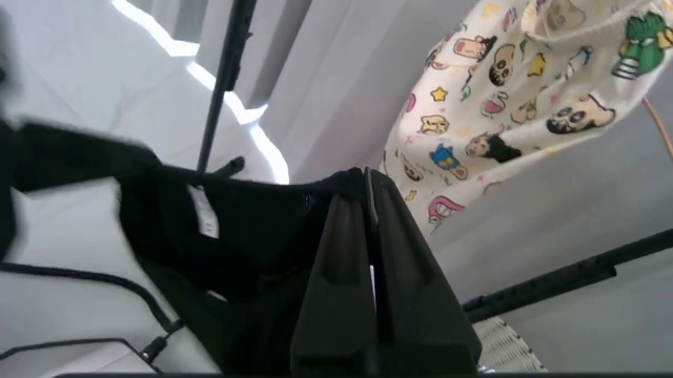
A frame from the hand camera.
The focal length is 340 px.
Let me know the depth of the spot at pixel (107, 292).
I'd say 32.4 inches.
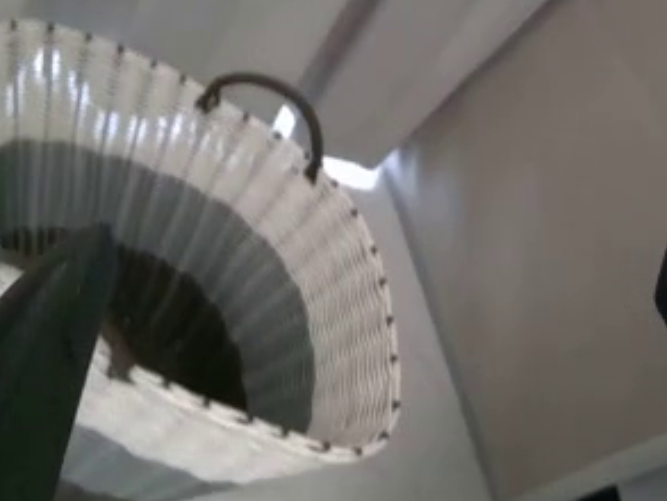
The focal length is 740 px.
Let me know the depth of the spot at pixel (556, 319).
I'd say 48.3 inches.
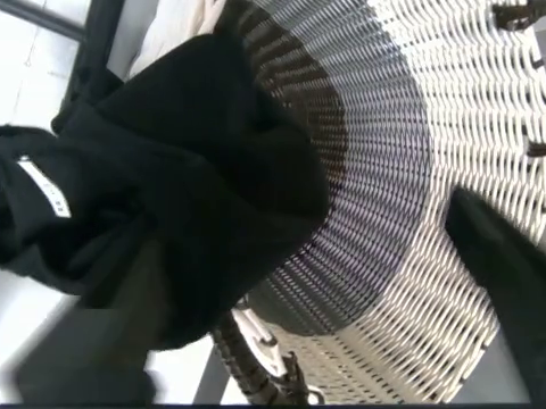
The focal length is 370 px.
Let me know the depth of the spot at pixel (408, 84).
I'd say 16.4 inches.
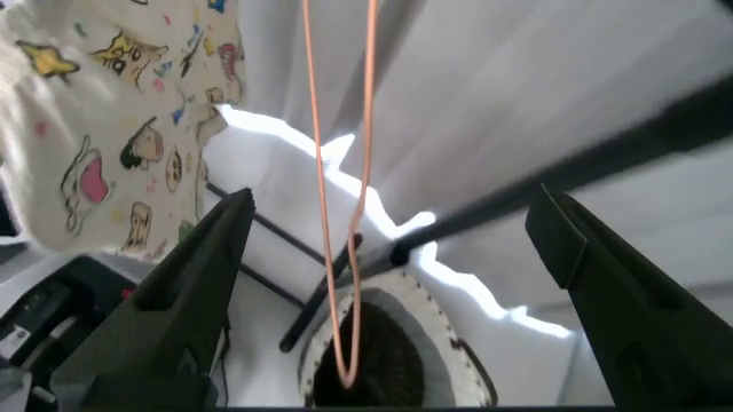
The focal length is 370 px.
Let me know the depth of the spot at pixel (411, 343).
I'd say 36.8 inches.
